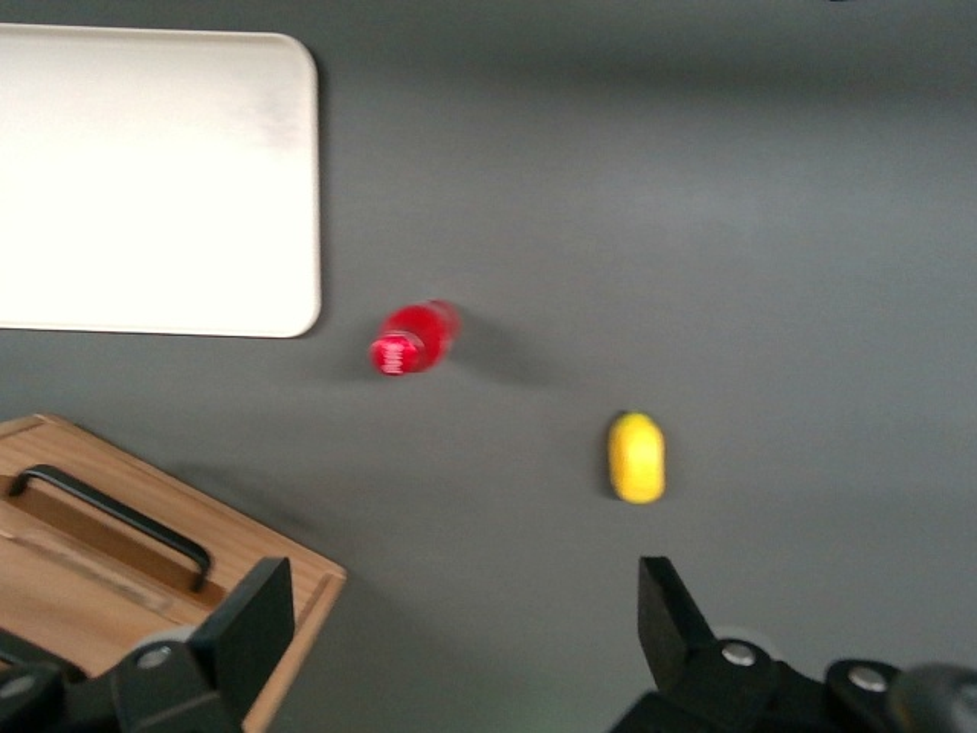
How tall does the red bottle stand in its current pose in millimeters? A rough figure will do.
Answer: 183 mm
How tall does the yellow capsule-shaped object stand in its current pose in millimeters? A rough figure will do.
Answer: 52 mm
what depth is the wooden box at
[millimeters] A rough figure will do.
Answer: 417 mm
